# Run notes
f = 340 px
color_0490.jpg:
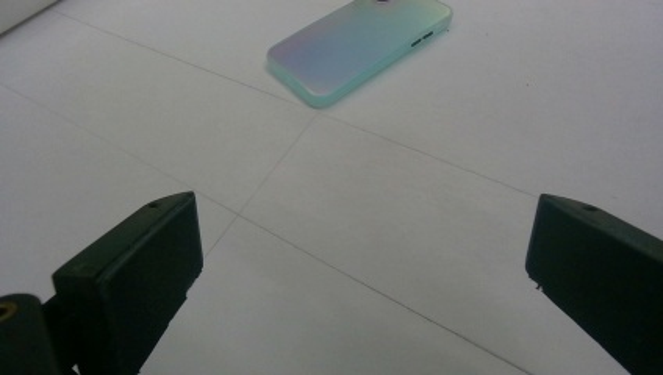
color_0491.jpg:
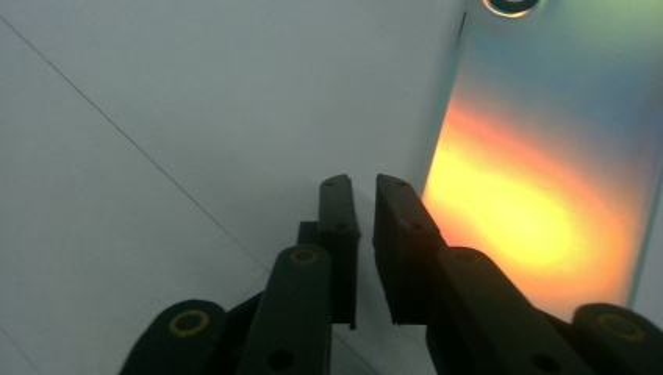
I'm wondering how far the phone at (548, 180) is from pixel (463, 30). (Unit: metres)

0.066

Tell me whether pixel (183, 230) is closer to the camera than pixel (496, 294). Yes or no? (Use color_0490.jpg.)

yes

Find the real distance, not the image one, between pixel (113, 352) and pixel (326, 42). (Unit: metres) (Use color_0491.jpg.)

0.150

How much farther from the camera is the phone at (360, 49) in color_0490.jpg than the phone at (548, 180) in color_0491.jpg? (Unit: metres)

0.144

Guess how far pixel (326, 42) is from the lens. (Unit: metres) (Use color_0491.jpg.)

0.139

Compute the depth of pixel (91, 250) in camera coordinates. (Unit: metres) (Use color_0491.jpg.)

0.139

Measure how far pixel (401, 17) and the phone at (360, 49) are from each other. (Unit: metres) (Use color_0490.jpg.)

0.057

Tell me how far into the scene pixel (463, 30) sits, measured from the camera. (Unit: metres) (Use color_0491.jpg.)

0.133

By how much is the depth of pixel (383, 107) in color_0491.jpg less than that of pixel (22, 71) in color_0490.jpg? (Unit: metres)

0.168

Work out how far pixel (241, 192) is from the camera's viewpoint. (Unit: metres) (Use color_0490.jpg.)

0.217

